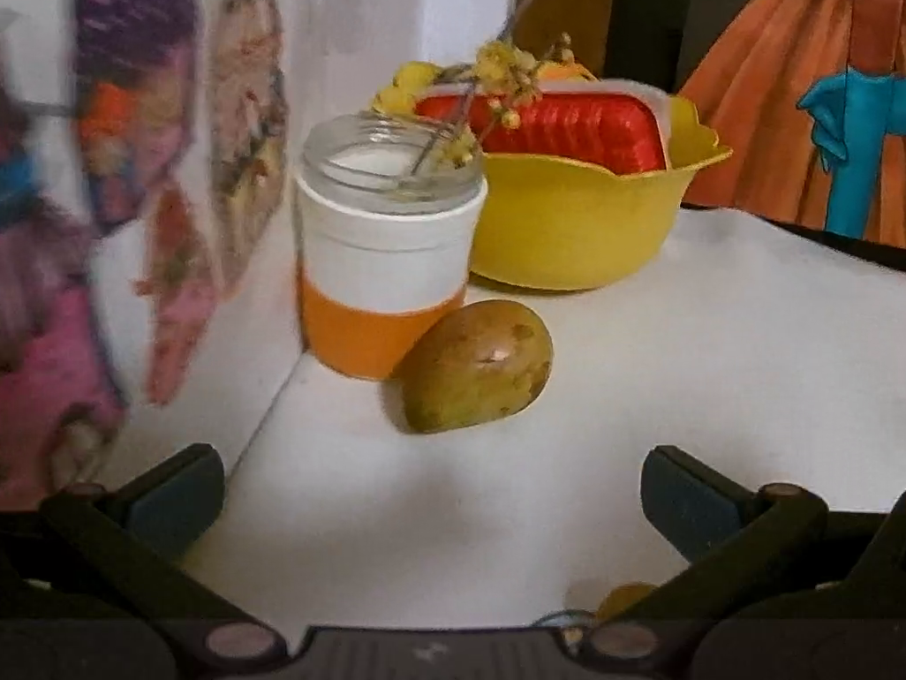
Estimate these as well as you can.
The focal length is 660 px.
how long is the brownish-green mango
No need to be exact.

7 cm

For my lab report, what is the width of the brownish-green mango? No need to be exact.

5 cm

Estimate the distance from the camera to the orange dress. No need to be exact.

65 cm

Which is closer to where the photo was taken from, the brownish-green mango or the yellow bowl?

the brownish-green mango

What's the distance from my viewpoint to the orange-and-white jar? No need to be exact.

27 cm

